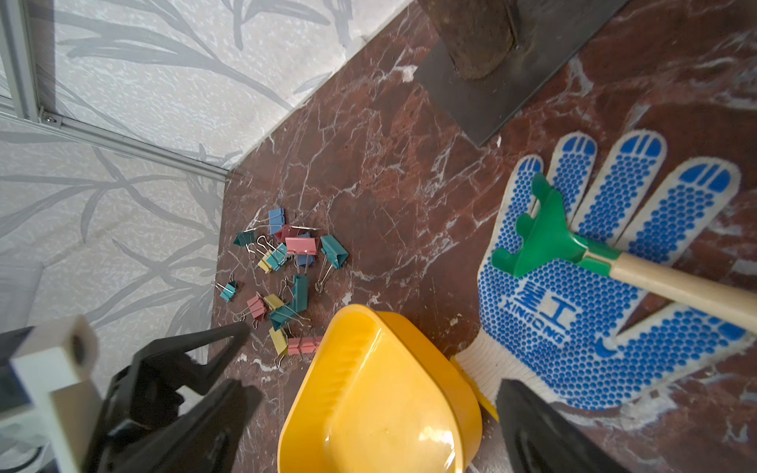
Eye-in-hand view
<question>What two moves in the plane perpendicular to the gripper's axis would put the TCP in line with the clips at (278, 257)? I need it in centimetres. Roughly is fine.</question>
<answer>Left by 17 cm, down by 16 cm.</answer>
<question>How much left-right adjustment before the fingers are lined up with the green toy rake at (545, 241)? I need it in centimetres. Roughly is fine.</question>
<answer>Right by 14 cm.</answer>
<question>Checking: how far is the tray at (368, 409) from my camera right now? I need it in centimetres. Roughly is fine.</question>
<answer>31 cm.</answer>
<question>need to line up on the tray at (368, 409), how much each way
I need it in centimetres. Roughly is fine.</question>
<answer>Left by 0 cm, down by 22 cm.</answer>
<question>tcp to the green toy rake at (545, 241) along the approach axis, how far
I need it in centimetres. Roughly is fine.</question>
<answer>12 cm.</answer>
